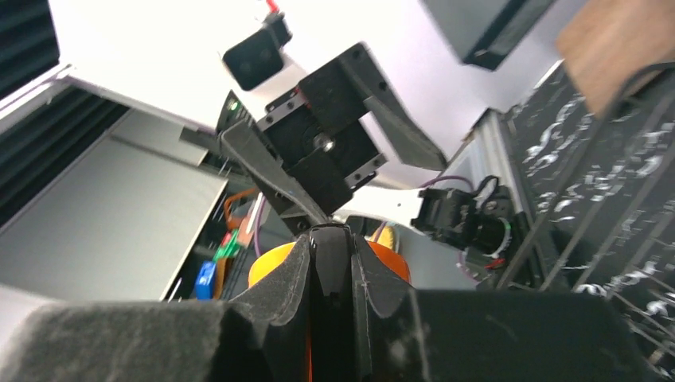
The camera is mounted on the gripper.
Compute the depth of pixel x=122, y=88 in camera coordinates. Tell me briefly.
Estimated at 78.7 cm.
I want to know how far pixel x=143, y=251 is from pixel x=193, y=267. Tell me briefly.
My estimate is 38.0 cm.
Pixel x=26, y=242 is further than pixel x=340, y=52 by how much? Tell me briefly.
By about 171.0 cm.
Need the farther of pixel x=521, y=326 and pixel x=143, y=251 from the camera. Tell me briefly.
That's pixel x=143, y=251.
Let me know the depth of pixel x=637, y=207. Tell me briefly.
Close to 35.8 cm.
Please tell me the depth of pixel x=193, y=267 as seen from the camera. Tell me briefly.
About 264.4 cm.
